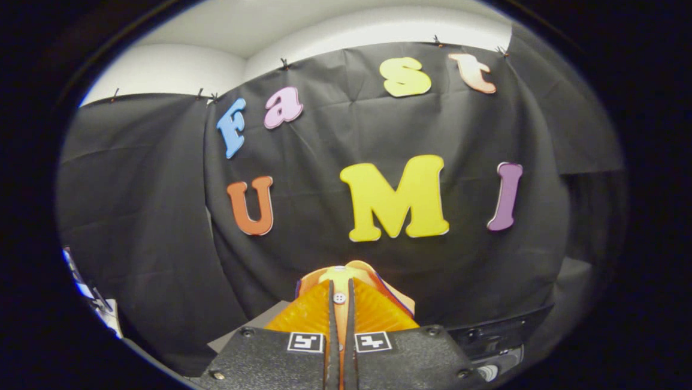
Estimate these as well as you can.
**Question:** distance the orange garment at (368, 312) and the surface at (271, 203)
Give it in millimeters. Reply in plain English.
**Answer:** distance from the orange garment at (368, 312) to the surface at (271, 203) is roughly 795 mm

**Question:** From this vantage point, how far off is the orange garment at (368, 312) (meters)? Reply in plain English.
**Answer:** In camera coordinates, the orange garment at (368, 312) has a depth of 0.088 m.

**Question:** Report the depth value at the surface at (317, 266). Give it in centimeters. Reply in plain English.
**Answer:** From the viewpoint of this photo, the surface at (317, 266) is 75.5 cm away.

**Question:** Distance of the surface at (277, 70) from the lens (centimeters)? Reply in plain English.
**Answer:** From the viewpoint of this photo, the surface at (277, 70) is 77.5 cm away.

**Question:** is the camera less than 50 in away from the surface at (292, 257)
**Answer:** yes

